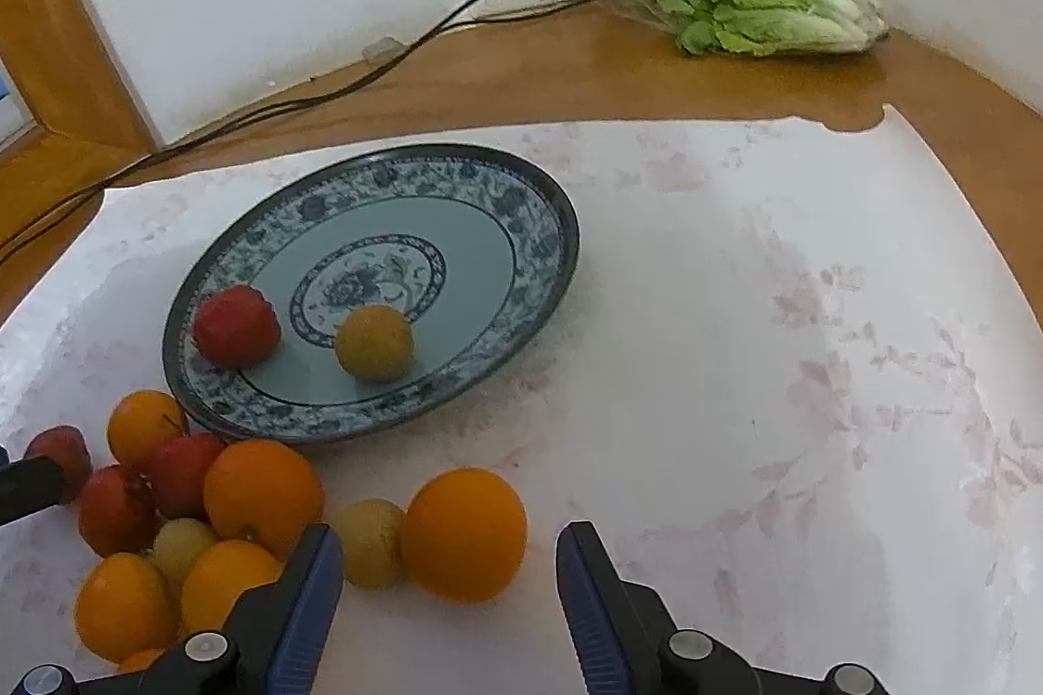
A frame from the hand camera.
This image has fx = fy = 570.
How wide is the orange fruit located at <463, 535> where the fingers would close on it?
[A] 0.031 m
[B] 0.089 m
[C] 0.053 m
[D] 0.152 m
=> A
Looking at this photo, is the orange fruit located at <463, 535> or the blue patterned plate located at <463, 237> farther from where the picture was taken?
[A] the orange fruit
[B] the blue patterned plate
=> B
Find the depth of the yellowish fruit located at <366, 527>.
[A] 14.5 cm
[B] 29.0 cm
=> A
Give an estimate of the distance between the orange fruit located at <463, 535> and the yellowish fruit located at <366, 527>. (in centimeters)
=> 2.9 cm
